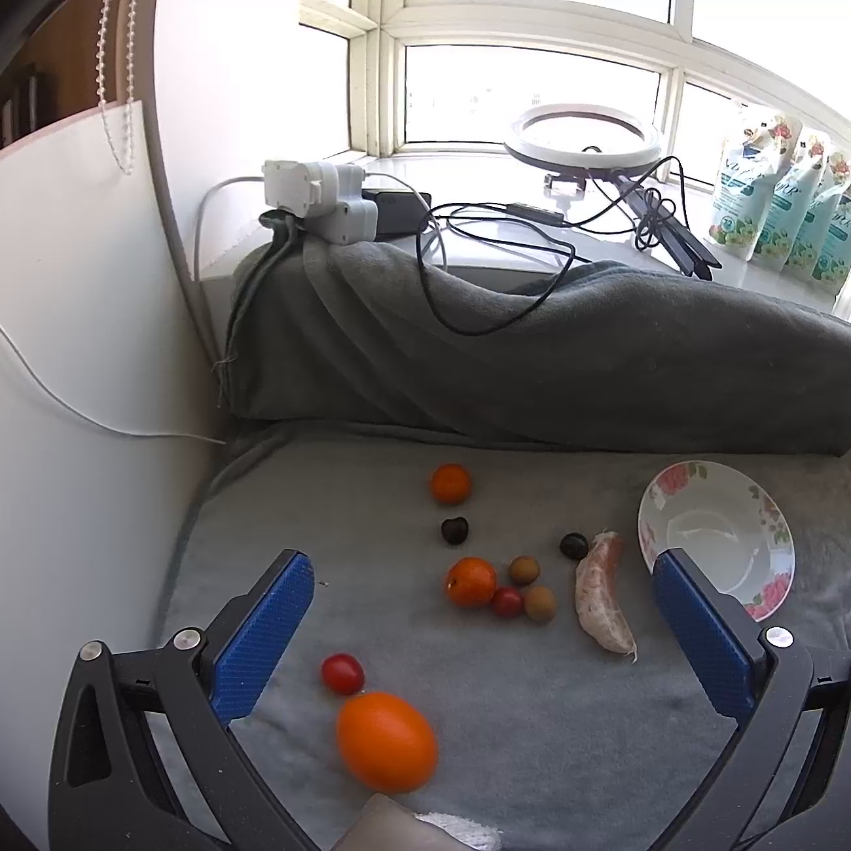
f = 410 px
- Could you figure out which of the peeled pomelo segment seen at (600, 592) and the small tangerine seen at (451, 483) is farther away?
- the small tangerine
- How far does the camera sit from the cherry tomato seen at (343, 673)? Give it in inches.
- approx. 9.6 inches
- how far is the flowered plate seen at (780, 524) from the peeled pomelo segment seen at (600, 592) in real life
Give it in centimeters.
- approx. 22.2 centimeters
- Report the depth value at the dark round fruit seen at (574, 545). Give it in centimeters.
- approx. 33.7 centimeters
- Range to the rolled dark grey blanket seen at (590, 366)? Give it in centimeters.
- approx. 33.2 centimeters
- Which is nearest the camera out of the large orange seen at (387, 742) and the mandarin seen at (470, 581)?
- the large orange
